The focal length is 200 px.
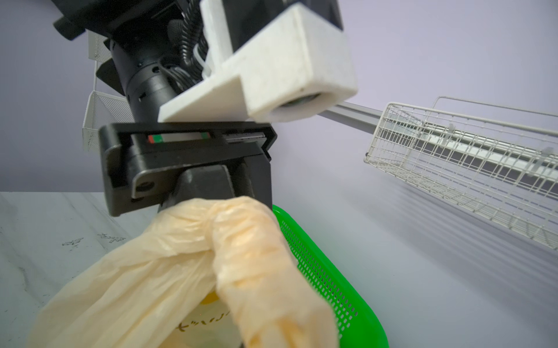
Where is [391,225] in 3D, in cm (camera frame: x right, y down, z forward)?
(24.0, 11.0, 40.5)

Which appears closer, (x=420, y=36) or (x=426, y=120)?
(x=426, y=120)

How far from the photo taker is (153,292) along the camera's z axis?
62 mm

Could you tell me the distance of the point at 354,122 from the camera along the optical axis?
0.484 meters

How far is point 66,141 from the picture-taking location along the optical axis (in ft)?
1.536

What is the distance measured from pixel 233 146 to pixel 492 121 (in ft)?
1.150

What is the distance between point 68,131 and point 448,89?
809mm

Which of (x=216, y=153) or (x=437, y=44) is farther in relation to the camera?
(x=437, y=44)

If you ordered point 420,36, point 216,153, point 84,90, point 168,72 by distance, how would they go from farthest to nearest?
point 84,90, point 420,36, point 168,72, point 216,153

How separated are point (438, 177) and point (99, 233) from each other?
65.5 cm

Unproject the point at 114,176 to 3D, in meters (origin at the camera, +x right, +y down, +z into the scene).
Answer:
(-0.070, 0.003, 0.085)

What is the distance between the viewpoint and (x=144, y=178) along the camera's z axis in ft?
0.253

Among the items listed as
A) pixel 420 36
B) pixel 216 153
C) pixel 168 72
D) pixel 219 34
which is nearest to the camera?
pixel 219 34

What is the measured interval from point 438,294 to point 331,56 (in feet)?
1.490

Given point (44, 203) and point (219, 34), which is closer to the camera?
point (219, 34)

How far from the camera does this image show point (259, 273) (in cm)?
4.7

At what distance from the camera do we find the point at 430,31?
37.6 centimetres

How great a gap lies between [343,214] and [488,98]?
1.058 feet

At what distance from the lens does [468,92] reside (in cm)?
32.7

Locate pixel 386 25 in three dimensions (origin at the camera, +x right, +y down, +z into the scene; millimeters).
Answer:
(251, -305, 443)

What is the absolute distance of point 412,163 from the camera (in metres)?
0.375

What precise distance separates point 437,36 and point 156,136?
0.505 m

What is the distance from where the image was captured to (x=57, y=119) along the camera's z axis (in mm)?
447
